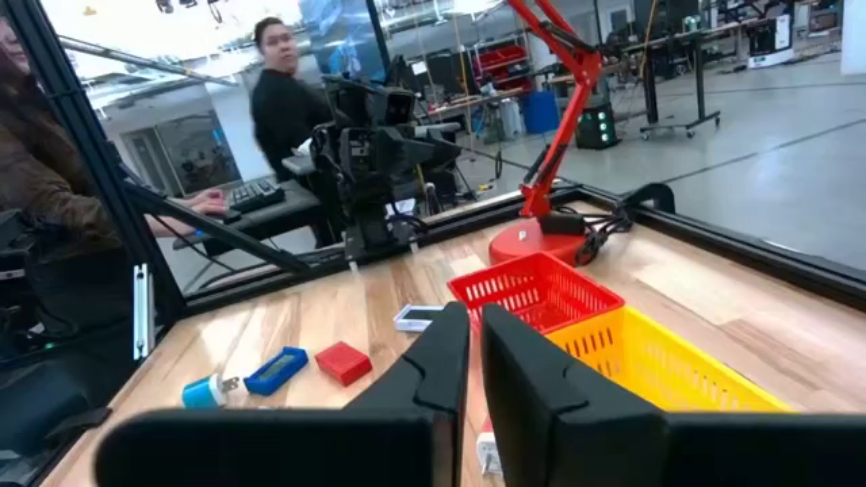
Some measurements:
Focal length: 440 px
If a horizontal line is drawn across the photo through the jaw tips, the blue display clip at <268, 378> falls below it.
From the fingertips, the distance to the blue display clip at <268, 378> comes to 0.41 m.
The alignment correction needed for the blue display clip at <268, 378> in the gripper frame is 0.18 m to the left and 0.23 m down.
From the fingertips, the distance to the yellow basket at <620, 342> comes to 0.27 m.
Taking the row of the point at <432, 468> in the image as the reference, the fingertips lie above it.
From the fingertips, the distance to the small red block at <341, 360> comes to 0.37 m.
